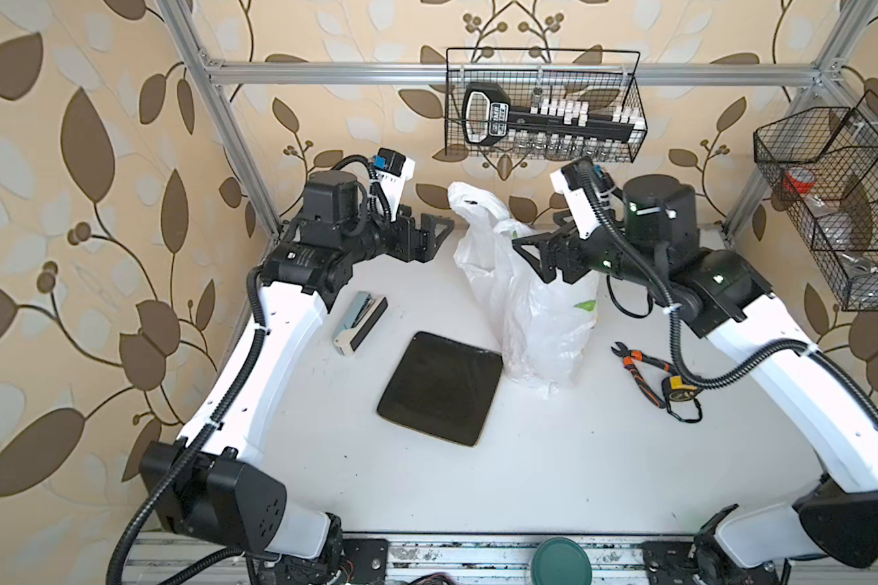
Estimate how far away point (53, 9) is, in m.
0.63
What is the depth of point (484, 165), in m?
1.12
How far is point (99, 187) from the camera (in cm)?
72.3
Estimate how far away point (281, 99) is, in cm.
100.3
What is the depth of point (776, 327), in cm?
46.1
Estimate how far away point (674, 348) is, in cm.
46.8
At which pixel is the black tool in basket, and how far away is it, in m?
(487, 118), 0.863 m
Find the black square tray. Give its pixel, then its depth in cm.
(446, 387), 93.2 cm
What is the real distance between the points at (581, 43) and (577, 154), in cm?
21.2
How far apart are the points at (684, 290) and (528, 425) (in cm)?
51.4
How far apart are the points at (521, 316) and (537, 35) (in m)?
0.53
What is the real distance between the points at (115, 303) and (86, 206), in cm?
15.1
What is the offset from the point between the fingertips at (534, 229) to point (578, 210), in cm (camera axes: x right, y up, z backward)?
4.8, 1.8, 6.5
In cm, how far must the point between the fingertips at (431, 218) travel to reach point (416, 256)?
9.4
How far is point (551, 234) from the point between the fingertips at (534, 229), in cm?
10.1
